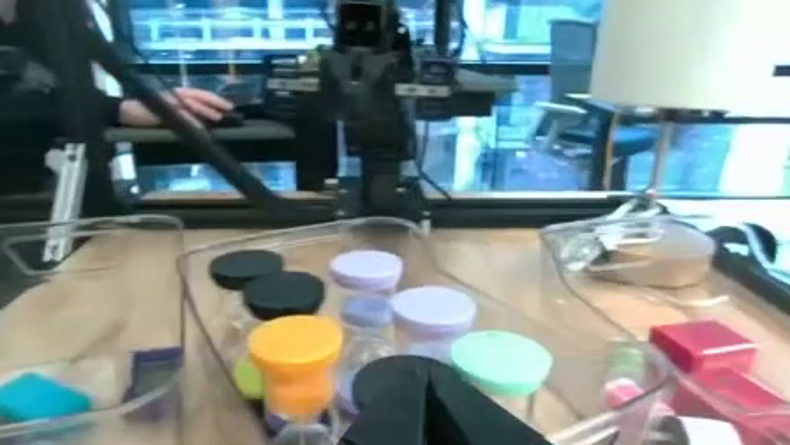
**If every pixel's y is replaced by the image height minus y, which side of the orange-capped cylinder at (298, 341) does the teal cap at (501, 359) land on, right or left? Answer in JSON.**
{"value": "right"}

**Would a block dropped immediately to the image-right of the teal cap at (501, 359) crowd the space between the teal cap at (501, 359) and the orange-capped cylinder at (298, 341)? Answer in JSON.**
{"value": "no"}

